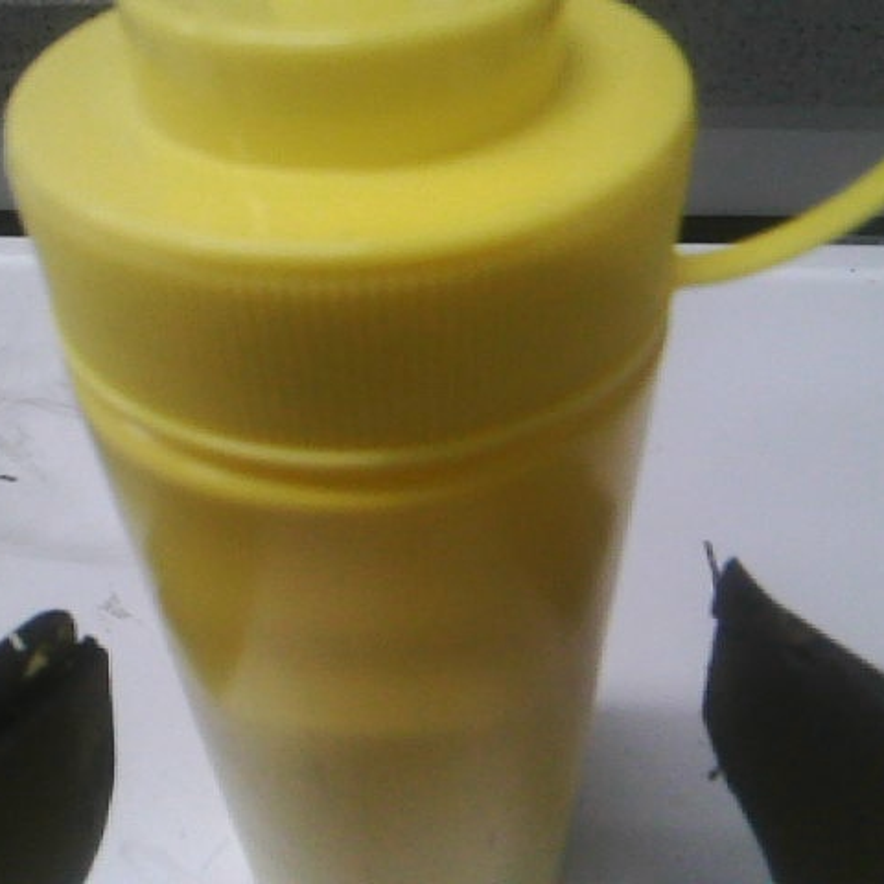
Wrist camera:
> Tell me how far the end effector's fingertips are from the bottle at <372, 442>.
Something like 5.0 centimetres.
